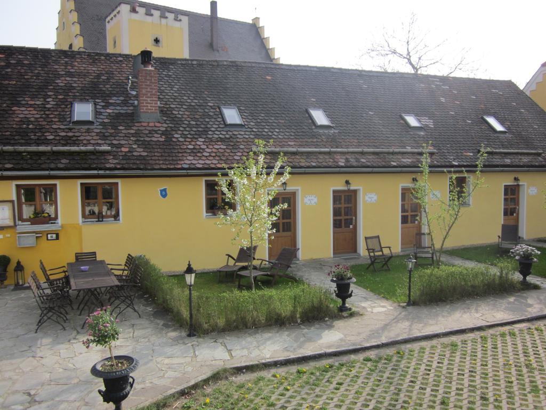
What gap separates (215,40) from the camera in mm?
29719

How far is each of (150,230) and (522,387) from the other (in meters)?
9.69

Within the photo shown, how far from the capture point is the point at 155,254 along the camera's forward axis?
42.2 feet

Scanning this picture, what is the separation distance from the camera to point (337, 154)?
14.6m

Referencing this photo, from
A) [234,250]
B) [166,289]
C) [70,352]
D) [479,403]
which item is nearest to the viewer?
[479,403]

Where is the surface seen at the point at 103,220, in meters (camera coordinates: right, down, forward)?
(-4.66, 0.43, 12.34)

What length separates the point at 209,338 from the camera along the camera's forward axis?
7.98m

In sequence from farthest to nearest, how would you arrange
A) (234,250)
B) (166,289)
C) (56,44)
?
(56,44)
(234,250)
(166,289)

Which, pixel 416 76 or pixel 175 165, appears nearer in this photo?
pixel 175 165

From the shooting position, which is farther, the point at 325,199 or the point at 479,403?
the point at 325,199

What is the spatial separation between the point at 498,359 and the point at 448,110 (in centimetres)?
1336

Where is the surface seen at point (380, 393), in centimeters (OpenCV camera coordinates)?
(145, 255, 608)

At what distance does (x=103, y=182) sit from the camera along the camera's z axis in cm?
1237

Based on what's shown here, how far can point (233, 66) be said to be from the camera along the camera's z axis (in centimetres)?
1705

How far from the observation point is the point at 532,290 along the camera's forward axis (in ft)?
36.2

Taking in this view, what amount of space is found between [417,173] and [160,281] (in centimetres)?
973

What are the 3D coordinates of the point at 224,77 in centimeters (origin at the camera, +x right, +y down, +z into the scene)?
(-175, -464, 1638)

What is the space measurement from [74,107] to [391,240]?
35.8ft

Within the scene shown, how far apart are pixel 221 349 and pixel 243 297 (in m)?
1.41

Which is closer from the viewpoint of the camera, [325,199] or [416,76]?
[325,199]

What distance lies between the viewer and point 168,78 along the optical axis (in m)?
15.5

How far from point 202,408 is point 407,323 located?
4597 mm

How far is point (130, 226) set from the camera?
12.5 meters
